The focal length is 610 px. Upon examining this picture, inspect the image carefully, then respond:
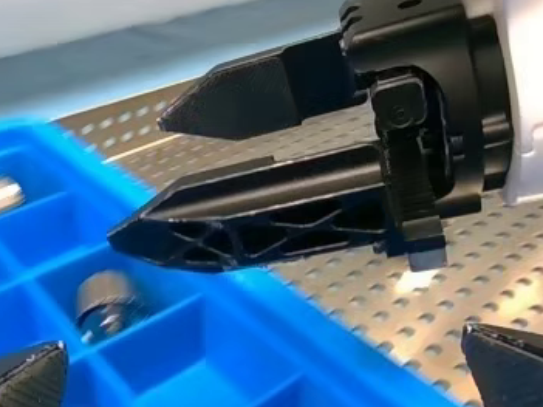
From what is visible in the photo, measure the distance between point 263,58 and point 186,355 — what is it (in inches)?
5.33

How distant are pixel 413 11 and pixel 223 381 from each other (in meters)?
0.177

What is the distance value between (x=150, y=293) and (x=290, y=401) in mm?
97

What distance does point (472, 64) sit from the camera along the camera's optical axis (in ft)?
0.497

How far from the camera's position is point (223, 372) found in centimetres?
27.0

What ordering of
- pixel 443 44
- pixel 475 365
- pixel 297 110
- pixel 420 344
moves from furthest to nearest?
pixel 420 344, pixel 297 110, pixel 443 44, pixel 475 365

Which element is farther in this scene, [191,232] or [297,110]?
[297,110]

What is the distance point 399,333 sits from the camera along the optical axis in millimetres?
323

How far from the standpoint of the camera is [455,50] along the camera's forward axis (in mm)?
151

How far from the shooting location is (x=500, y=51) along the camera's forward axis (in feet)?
0.500

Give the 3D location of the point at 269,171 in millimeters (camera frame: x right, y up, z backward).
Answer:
(-1, 8, -168)

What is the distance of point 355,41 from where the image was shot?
0.505ft

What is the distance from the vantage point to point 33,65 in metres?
0.588

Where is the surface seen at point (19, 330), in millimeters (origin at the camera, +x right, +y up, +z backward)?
(-112, -56, -259)

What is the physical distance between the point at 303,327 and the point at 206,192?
7.3cm

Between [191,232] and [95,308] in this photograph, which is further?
[95,308]

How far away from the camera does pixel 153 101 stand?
1.824ft

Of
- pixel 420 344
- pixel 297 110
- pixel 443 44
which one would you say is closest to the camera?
pixel 443 44

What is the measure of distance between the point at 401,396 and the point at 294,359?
47mm

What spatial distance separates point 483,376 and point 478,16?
0.300 feet

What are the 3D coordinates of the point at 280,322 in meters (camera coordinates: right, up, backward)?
(0.003, -0.044, -0.223)

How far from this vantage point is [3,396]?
73 mm

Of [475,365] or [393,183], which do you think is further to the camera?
[393,183]
